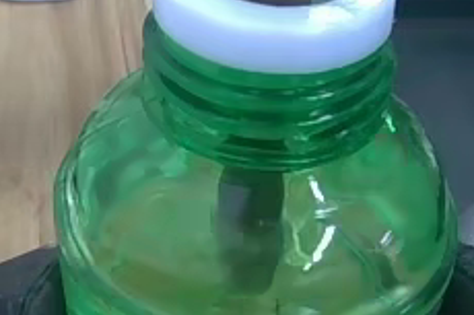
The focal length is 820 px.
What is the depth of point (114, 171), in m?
0.081
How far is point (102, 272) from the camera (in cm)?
8.1
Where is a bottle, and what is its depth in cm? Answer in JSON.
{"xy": [254, 264], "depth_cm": 7.6}
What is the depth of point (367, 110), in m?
0.074
